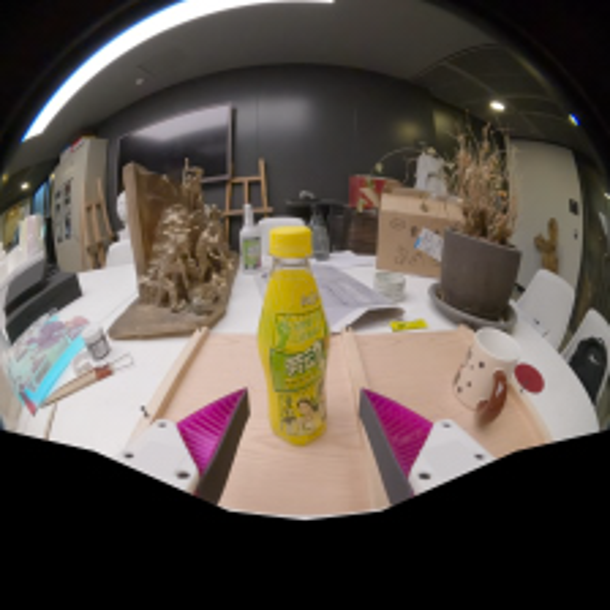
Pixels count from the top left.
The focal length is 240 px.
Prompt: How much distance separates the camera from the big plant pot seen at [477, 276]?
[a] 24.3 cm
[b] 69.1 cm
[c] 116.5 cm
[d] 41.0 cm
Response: [d]

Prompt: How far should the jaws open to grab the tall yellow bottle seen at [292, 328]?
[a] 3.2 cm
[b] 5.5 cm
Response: [b]

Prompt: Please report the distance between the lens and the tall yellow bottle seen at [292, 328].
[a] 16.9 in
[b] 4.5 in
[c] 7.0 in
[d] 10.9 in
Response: [c]

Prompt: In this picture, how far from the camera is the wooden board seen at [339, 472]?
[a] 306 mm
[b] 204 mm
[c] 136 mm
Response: [b]

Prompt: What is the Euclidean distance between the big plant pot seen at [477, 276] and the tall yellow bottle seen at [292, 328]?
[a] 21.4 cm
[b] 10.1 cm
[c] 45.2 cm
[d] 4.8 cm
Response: [c]

